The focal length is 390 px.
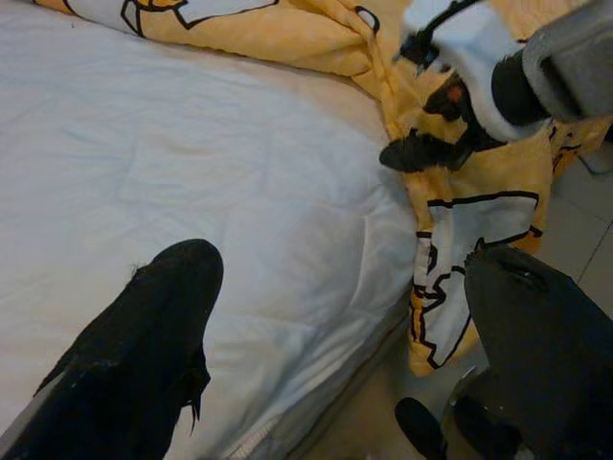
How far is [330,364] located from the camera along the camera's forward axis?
351 mm

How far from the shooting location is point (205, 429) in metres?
0.269

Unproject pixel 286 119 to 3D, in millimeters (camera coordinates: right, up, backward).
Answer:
(-23, 112, -389)

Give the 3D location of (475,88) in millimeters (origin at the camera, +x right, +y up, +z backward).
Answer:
(105, 91, -247)

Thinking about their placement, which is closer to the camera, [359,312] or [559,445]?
[559,445]

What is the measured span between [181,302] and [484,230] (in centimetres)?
40.6

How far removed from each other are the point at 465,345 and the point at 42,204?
1.472ft

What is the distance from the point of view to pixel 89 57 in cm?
43.7

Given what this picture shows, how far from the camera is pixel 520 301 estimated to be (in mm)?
77

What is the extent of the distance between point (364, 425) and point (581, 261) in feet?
2.357

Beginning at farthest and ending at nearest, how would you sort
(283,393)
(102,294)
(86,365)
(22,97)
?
1. (22,97)
2. (283,393)
3. (102,294)
4. (86,365)

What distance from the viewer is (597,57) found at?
193 mm

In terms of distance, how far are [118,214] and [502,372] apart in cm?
31.6

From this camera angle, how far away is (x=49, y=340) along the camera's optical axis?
0.264 metres

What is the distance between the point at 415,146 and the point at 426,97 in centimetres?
6.6

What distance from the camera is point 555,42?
205mm

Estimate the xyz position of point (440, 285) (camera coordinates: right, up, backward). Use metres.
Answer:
(0.132, -0.054, -0.394)

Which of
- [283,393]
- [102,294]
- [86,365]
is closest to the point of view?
[86,365]

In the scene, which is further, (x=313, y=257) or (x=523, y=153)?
(x=523, y=153)

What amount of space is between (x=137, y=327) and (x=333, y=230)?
0.928 feet

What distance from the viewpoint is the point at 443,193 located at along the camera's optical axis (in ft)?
1.226

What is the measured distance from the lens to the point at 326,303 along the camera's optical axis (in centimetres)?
32.4

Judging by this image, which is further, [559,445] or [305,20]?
[305,20]
